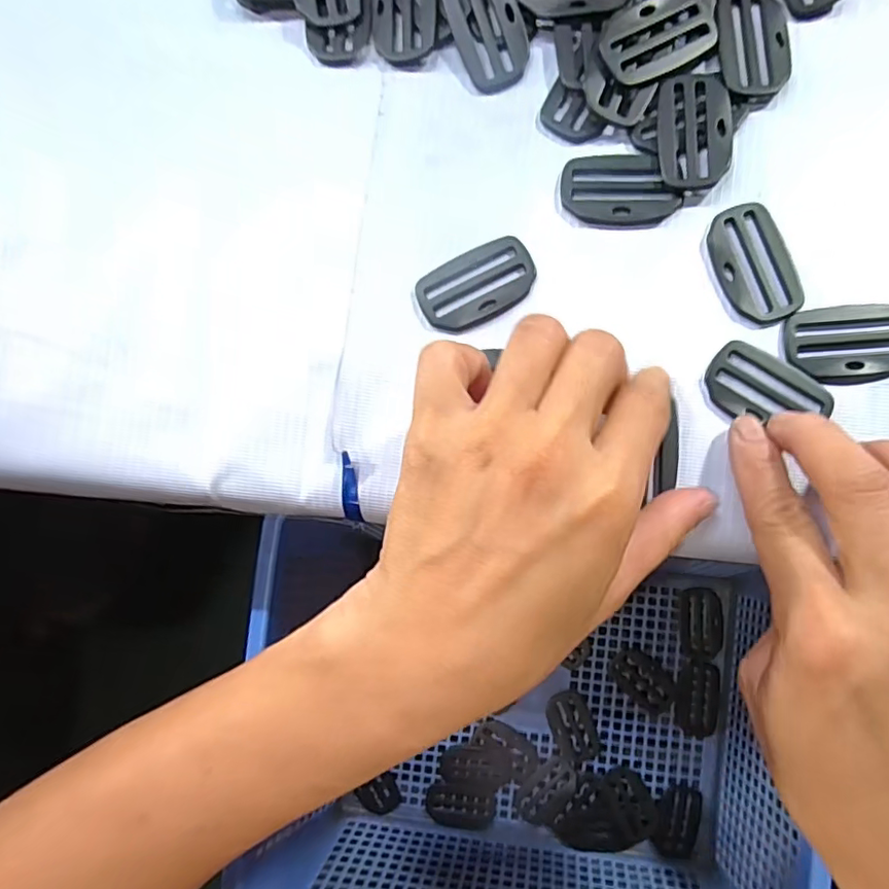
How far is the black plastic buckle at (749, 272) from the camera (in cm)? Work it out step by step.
Endpoints: (729, 208), (778, 323)
True size ≈ 4.7 cm
Apparent size = √((778 - 729)² + (323 - 208)²) = 125 px
Focal length ≈ 580 px
Distance = focal length · true size / apparent size = 580 · 4.7 / 125 = 21.8 cm
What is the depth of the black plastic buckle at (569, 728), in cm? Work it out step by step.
Endpoints: (560, 691), (585, 763)
True size ≈ 5.1 cm
Apparent size = √((585 - 560)² + (763 - 691)²) = 76 px
Distance = focal length · true size / apparent size = 580 · 5.1 / 76 = 38.9 cm
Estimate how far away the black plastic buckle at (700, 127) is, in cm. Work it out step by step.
Endpoints: (695, 74), (695, 194)
True size ≈ 4.6 cm
Apparent size = 194 - 74 = 120 px
Distance = focal length · true size / apparent size = 580 · 4.6 / 120 = 22.2 cm
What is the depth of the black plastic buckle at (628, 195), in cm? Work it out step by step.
Endpoints: (559, 195), (683, 195)
True size ≈ 4.8 cm
Apparent size = 683 - 559 = 124 px
Distance = focal length · true size / apparent size = 580 · 4.8 / 124 = 22.5 cm
